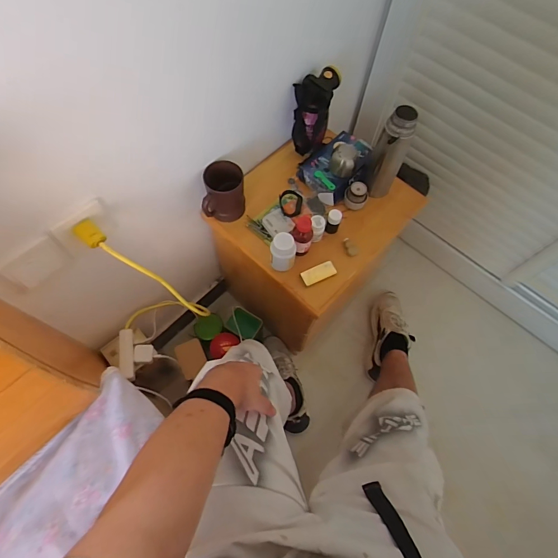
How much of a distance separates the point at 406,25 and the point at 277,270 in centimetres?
73.4

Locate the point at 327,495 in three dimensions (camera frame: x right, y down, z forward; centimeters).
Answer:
(8.5, 38.1, 64.3)

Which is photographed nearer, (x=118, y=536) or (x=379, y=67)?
(x=118, y=536)

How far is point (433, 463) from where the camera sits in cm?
77.6

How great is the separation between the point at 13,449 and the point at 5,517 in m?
0.111

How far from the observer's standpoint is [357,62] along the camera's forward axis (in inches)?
39.26

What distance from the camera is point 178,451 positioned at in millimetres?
352

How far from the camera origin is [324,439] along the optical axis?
1334 mm

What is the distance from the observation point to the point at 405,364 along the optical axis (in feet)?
3.397

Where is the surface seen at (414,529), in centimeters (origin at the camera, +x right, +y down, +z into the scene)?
(21.3, 39.6, 57.7)

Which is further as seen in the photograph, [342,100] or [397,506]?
[342,100]

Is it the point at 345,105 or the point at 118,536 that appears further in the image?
the point at 345,105

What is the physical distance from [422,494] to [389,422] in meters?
0.158

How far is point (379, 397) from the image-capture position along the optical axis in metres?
0.894

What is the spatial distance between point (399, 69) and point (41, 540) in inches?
51.81

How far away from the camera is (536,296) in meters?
1.265

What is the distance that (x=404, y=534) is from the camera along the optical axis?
0.567 metres

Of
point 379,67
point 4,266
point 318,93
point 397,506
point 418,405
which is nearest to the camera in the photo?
point 4,266

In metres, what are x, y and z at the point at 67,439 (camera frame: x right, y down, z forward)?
(-0.359, 0.273, 0.621)

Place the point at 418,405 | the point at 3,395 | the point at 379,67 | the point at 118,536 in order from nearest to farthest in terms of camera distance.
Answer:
the point at 118,536, the point at 3,395, the point at 418,405, the point at 379,67

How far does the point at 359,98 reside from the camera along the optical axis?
1112 millimetres

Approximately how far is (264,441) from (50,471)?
36.0cm

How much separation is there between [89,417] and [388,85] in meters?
1.120
